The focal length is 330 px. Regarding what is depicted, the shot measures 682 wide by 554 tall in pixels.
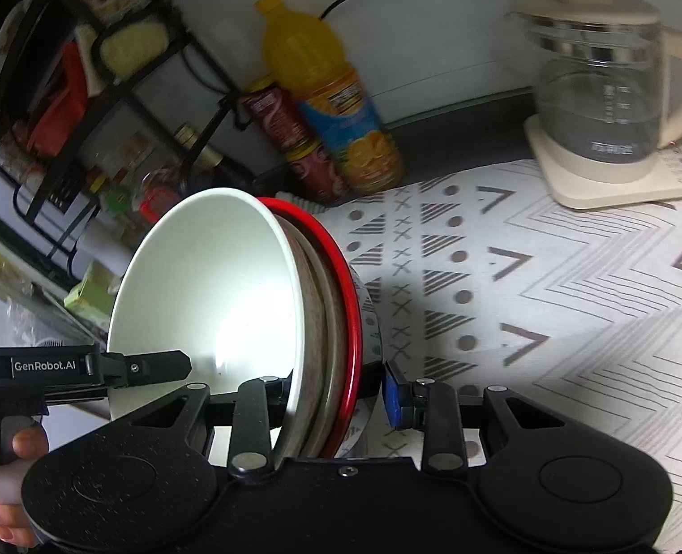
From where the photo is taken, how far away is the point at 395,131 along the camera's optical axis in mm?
422

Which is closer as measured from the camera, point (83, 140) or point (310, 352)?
point (310, 352)

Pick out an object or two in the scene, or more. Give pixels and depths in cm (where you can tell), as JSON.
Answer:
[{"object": "orange juice bottle", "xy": [334, 101], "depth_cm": 32.1}, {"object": "patterned cloth", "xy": [539, 280], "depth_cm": 26.3}, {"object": "white bowl", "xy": [208, 294], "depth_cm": 18.7}, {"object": "glass kettle", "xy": [602, 96]}]

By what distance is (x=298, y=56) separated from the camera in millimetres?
284

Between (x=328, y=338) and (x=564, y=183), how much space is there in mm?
304

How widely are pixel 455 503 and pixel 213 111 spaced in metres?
0.487

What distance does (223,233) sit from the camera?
16.7cm

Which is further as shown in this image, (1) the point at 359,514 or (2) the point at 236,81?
(2) the point at 236,81

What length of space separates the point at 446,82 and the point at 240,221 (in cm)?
36.1

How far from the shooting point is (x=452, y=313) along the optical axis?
11.44 inches

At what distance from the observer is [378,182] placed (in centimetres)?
41.0

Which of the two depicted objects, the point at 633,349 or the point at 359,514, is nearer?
the point at 359,514

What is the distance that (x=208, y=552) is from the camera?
33 mm

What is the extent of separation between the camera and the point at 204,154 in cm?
37.9

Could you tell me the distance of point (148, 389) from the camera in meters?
0.158

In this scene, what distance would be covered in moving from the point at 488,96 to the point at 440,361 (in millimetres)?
349

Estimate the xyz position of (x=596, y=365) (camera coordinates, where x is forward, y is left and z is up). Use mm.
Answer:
(200, -202, -68)

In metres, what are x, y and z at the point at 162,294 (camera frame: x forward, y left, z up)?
(0.176, 0.105, -0.010)
